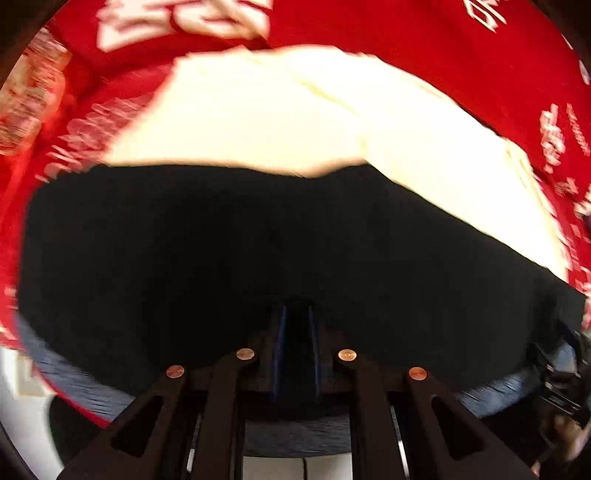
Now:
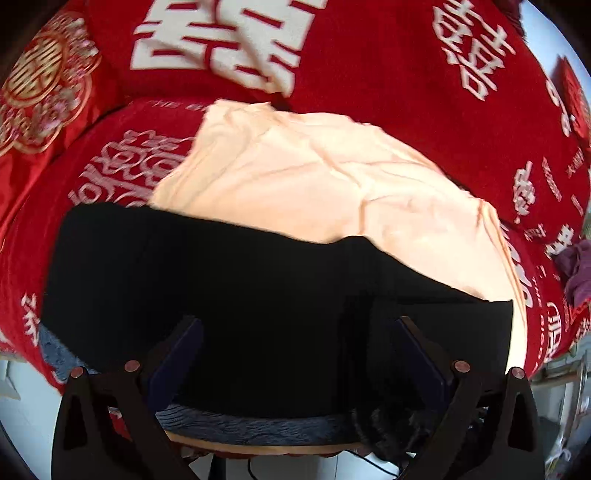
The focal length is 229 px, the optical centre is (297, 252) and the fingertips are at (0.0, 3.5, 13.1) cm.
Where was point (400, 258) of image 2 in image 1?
[419, 195]
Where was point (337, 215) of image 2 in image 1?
[328, 145]
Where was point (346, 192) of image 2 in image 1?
[339, 122]
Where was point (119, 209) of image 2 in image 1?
[75, 175]
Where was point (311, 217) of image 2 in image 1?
[290, 147]
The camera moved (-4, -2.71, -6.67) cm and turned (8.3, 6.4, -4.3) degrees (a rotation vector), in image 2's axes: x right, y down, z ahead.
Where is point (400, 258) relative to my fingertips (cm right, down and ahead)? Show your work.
In image 1: (419, 195)
Lens distortion: too large to triangulate
Depth by eye ~ 29.3 cm
Right of the camera ~ 14.3 cm
Down from the camera ~ 0.8 cm
From the fingertips = (right, down, depth) - fingertips = (14.3, 0.8, 29.3) - (0.0, 3.5, 13.1) = (14.3, -2.7, 16.2) cm
Between the fingers? no
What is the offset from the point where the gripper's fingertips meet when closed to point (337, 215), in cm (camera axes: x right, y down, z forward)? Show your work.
In image 1: (328, 145)
Lens distortion: too large to triangulate
Depth by eye ~ 29.5 cm
Right of the camera ~ 5.3 cm
Down from the camera ~ -4.9 cm
From the fingertips = (right, down, depth) - fingertips = (5.3, -4.9, 29.5) - (0.0, 3.5, 13.1) = (5.3, -8.4, 16.4) cm
Between the fingers? no
